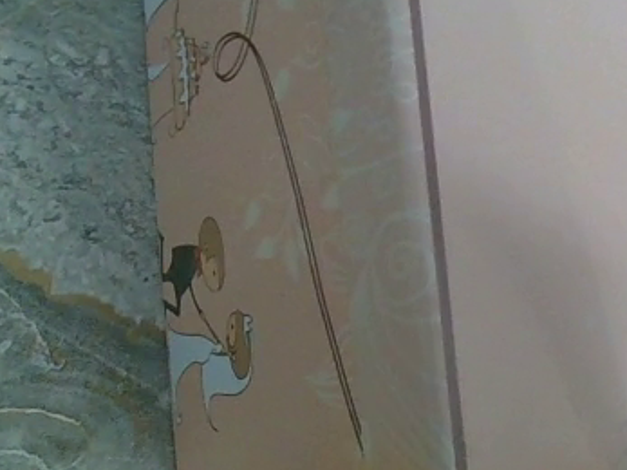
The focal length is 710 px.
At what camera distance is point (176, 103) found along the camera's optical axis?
13.7 cm

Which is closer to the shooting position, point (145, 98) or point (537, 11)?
point (537, 11)

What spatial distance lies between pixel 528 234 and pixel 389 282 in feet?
0.063

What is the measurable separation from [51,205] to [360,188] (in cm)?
7.8

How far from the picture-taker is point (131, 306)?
0.145 m

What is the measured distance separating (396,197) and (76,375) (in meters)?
0.084

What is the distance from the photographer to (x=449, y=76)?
0.082 metres

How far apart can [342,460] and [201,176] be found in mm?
59

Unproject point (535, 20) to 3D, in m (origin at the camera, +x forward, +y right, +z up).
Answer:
(0.092, 0.029, 0.028)

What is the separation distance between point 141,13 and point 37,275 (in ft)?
0.191

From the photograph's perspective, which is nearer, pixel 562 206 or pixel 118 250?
pixel 562 206

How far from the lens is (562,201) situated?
89 millimetres

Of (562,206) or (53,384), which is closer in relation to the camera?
(562,206)

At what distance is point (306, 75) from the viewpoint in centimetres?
9.6

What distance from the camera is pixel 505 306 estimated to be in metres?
0.081

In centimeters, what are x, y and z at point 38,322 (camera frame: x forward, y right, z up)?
(13.6, -4.9, -1.6)

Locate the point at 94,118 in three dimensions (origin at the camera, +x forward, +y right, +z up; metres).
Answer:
(0.147, -0.042, 0.023)

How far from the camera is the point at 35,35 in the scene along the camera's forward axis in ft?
0.472

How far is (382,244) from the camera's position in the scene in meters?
0.081

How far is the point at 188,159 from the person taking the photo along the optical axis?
0.132 meters
